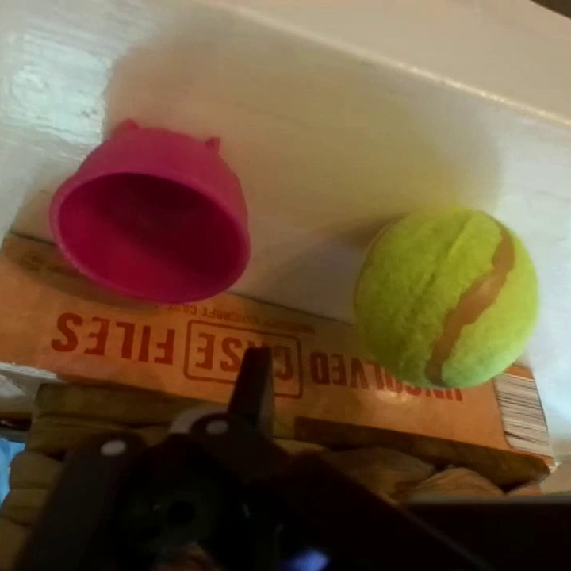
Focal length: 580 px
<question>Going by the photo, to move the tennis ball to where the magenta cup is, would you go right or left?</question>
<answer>left</answer>
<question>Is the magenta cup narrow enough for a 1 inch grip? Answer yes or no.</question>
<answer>no</answer>
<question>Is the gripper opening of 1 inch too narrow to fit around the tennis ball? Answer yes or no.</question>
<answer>yes</answer>
